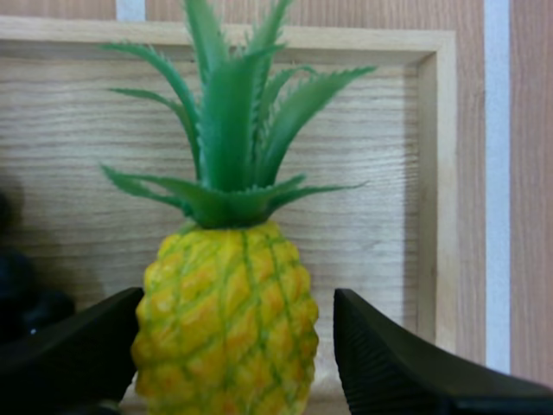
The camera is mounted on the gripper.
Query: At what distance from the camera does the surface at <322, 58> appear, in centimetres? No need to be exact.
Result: 13 centimetres
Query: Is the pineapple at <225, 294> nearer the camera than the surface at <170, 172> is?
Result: Yes
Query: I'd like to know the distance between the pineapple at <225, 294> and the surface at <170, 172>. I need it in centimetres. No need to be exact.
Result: 8 centimetres
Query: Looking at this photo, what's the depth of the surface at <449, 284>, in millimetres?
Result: 131 millimetres
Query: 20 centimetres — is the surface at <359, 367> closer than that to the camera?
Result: Yes
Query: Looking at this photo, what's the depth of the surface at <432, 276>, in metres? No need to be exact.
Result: 0.13 metres
